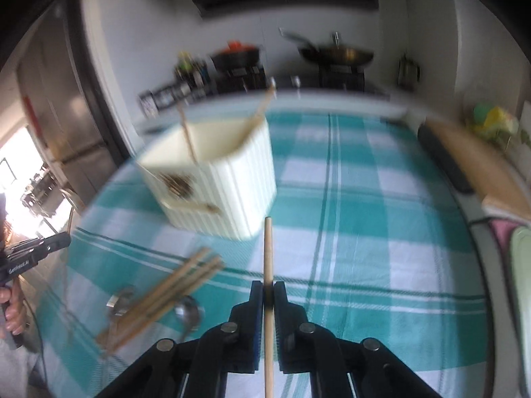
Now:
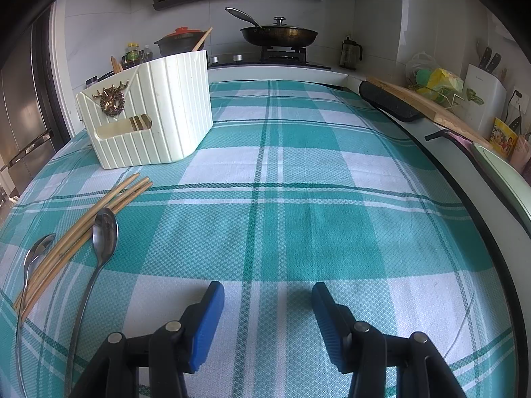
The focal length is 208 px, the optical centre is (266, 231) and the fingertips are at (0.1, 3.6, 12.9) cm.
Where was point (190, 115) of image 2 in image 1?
[255, 201]
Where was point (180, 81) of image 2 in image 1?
[246, 177]
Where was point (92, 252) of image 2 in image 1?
[178, 320]
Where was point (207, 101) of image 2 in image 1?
[271, 175]
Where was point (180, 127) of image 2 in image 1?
[248, 215]
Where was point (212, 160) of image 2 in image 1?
[276, 246]
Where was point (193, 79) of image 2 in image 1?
[258, 168]
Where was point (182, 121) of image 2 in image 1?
[248, 209]
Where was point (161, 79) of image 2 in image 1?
[228, 182]
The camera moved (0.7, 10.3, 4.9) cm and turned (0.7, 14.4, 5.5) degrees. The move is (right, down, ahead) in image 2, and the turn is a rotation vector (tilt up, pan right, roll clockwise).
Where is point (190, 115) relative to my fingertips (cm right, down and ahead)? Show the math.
Match in image 1: (255, 201)
Lens distortion: too large to triangulate
Estimated depth ≈ 19.8 cm
Right of the camera ≈ -8.7 cm
Down from the camera ≈ -13.2 cm
From the fingertips = (right, down, depth) - fingertips = (-8.7, -13.2, 19.8) - (0.1, 3.6, 12.9) = (-8.8, -16.8, 6.9) cm
Would closing now pinch that exact spot? no
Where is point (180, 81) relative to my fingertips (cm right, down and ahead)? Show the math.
Match in image 1: (246, 177)
Lens distortion: too large to triangulate
Estimated depth ≈ 15.7 cm
Right of the camera ≈ -8.8 cm
Down from the camera ≈ -15.3 cm
From the fingertips = (right, down, depth) - fingertips = (-8.8, -15.3, 15.7) - (0.1, 3.6, 12.9) = (-8.9, -18.9, 2.8) cm
Would closing now pinch that exact spot? no
